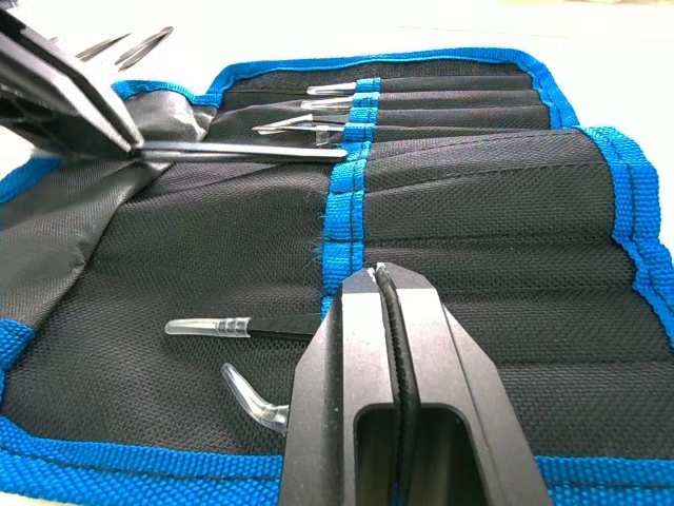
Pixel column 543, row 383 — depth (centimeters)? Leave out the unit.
9.4
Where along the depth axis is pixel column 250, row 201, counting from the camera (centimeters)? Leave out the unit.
14.1
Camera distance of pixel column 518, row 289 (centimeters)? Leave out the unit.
11.3
